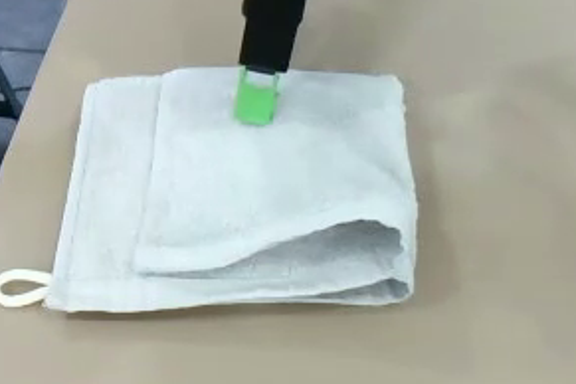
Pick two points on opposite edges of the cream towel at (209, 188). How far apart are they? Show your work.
Physical size: about 20.5 cm
Edges: (71, 193), (413, 182)
Apparent size = sqrt((413 - 71)^2 + (193 - 182)^2) = 342 px
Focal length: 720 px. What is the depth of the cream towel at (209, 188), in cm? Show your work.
Distance from the camera = focal length * physical size / apparent size = 720 * 20.5 / 342 = 43.2 cm
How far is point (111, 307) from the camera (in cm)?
37.5
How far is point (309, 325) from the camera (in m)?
0.378
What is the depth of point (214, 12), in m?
0.526
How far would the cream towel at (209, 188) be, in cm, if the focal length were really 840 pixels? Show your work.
Distance from the camera = focal length * physical size / apparent size = 840 * 20.5 / 342 = 50.4 cm
